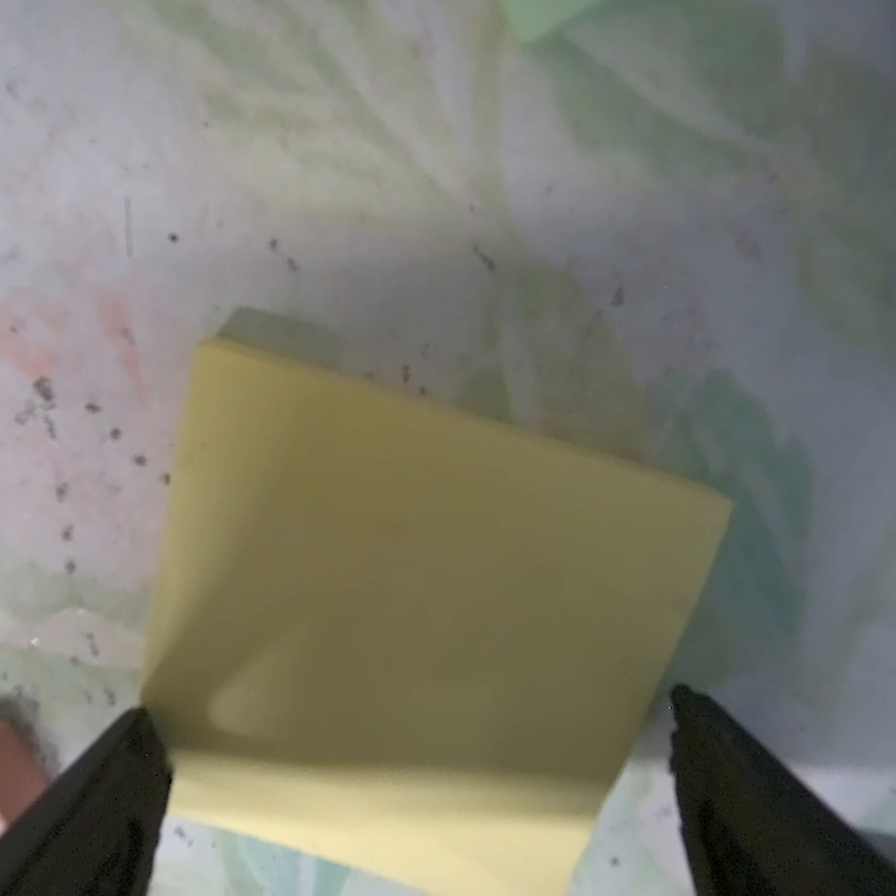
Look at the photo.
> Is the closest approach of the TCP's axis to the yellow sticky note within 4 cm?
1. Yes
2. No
1
